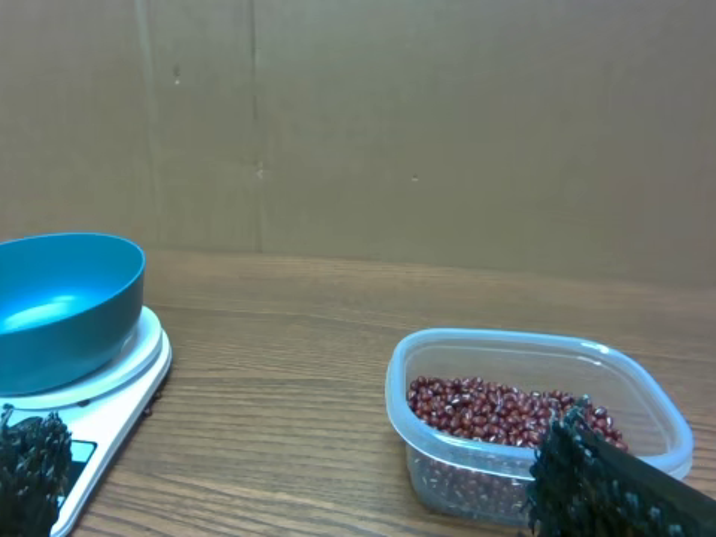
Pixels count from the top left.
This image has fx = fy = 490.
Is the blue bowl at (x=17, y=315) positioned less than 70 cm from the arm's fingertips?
Yes
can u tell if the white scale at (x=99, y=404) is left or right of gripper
left
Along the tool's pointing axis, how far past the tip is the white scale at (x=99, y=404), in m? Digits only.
0.20
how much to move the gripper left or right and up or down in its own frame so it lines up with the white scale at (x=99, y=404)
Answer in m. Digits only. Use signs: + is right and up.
[-0.15, -0.16]
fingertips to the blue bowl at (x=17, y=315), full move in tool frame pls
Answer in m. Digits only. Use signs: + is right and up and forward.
[-0.25, -0.14, 0.29]
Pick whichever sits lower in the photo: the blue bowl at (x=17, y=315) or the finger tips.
The finger tips
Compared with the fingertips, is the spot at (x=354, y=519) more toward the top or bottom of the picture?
Bottom
